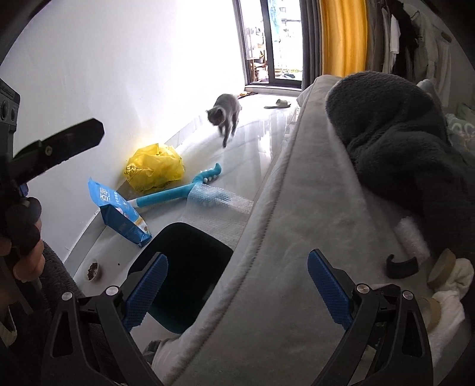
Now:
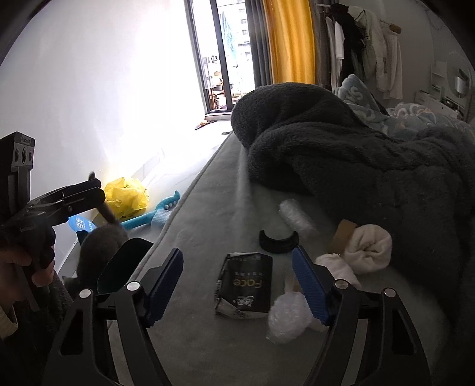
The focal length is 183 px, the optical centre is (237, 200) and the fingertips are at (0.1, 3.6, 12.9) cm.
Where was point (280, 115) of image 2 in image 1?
[401, 114]
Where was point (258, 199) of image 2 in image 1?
[371, 207]
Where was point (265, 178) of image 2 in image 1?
[380, 183]
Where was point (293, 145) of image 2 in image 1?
[431, 161]
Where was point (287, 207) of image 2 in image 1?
[409, 228]
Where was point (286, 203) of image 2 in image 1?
[408, 223]
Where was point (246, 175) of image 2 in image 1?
[353, 173]
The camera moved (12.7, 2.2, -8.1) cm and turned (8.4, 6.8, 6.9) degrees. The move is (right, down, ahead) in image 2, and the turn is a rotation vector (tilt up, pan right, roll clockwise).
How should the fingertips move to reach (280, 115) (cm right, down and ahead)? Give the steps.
Match in image 1: (401, 114)
Lens distortion: too large to triangulate
Depth ≈ 28.8 cm
Right of the camera ≈ 7.5 cm
Down from the camera ≈ -14.6 cm
Offset = (right, down, depth) - fingertips = (7.5, -14.6, 28.8) - (0.1, 3.6, 12.9) = (7.4, -18.2, 15.9) cm
Between the fingers? no
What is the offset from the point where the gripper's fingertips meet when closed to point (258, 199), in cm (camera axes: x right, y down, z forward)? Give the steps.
Match in image 1: (371, 207)
Lens distortion: too large to triangulate
Depth ≈ 30.0 cm
Right of the camera = (x - centre x) * depth / focal length = (258 - 237) * 30.0 / 183 = 3.4 cm
Down from the camera = (y - centre y) * depth / focal length = (199 - 200) * 30.0 / 183 = -0.2 cm
Offset = (right, down, depth) - fingertips = (3.4, -0.2, 30.0) - (0.1, 3.6, 12.9) = (3.3, -3.8, 17.1) cm
Between the fingers? no
